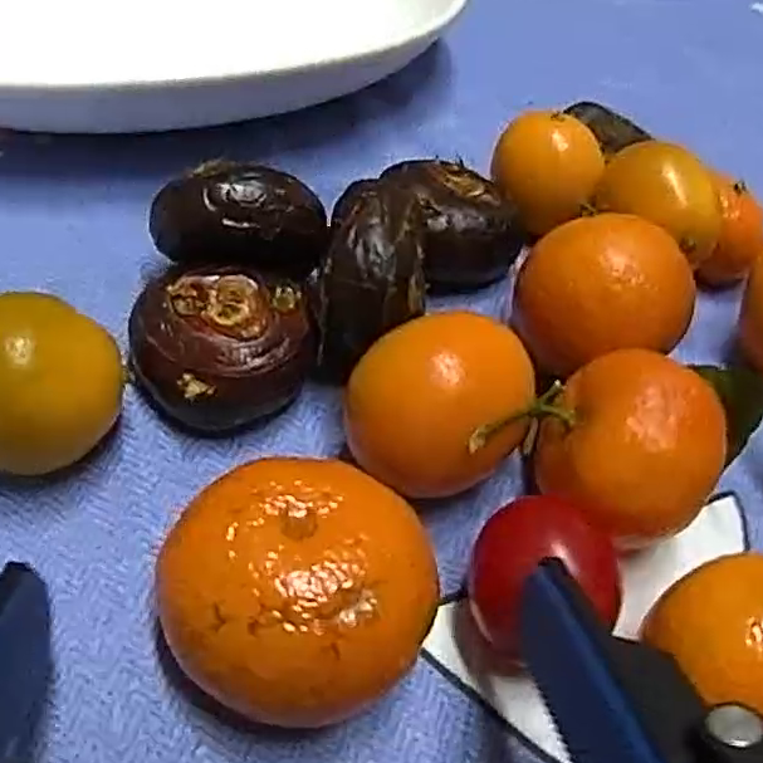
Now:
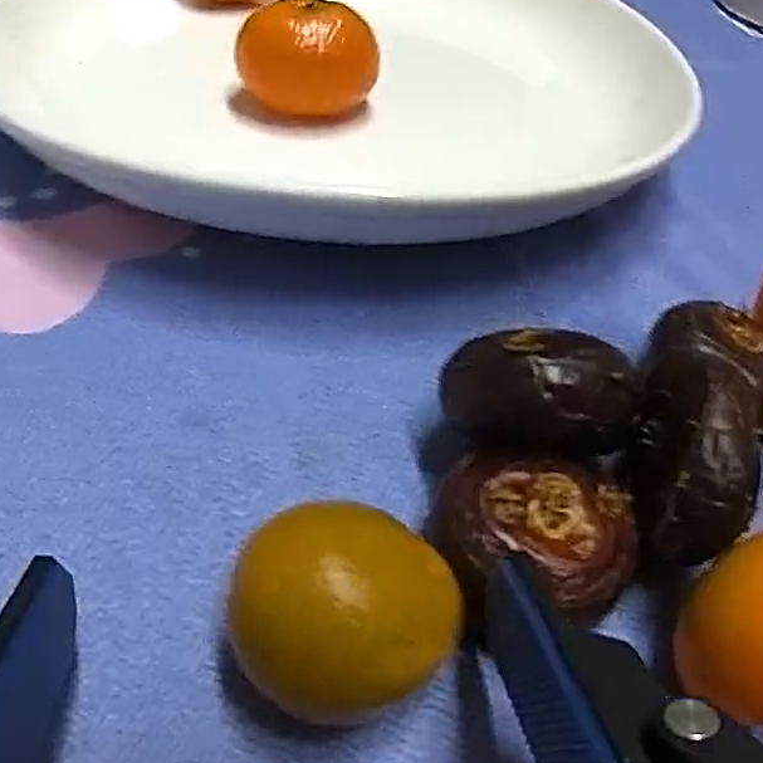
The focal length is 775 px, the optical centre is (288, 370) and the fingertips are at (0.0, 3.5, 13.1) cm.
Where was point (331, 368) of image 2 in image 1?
[89, 229]
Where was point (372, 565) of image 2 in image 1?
[38, 330]
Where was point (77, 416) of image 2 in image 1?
out of view
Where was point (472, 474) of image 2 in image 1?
[163, 281]
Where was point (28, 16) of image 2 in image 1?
out of view
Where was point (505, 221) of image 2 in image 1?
[256, 103]
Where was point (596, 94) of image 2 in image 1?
out of view
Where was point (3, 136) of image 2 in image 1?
out of view
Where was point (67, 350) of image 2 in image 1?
out of view
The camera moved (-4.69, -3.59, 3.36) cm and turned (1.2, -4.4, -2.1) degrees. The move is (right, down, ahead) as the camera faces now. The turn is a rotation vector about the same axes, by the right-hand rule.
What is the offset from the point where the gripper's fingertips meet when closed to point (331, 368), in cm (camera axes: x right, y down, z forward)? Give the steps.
Match in image 1: (89, 229)
Lens distortion: small
With the camera's turn undone = (89, 229) rotated by (-1.2, 4.4, 2.1) degrees = (157, 242)
Parallax in x = 157 - 331 = -174 px
Pixels from centre = 157 - 288 = -131 px
Depth = (focal length * move right - pixels from centre * move ahead) / parallax = (775 * (-4.69) - (-131) * 3.36) / (-174) = (-3634.75 - (-440.16)) / (-174) = -3194.59 / (-174) = 18.4 cm
Right of the camera = (x - centre x) * depth / focal length = (331 - 288) * 18.4 / 775 = 1.0 cm
Down from the camera = (y - centre y) * depth / focal length = (368 - 370) * 18.4 / 775 = 0.0 cm
Offset = (right, down, depth) - fingertips = (1.0, 0.0, 18.4) - (0.0, 3.5, 13.1) = (1.0, -3.5, 5.3) cm
Is that point where the fingertips would close? no
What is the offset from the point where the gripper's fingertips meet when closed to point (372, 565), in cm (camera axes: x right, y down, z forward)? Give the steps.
Match in image 1: (38, 330)
Lens distortion: small
With the camera's turn undone = (38, 330) rotated by (-1.2, 4.4, 2.1) degrees = (104, 339)
Parallax in x = 104 - 372 = -268 px
Pixels from centre = 104 - 288 = -184 px
Depth = (focal length * move right - pixels from centre * move ahead) / parallax = (775 * (-4.69) - (-184) * 3.36) / (-268) = (-3634.75 - (-618.24)) / (-268) = -3016.51 / (-268) = 11.3 cm
Right of the camera = (x - centre x) * depth / focal length = (372 - 288) * 11.3 / 775 = 1.2 cm
Down from the camera = (y - centre y) * depth / focal length = (565 - 370) * 11.3 / 775 = 2.8 cm
Offset = (right, down, depth) - fingertips = (1.2, 2.8, 11.3) - (0.0, 3.5, 13.1) = (1.2, -0.7, -1.8) cm
Is that point where the fingertips would close? maybe
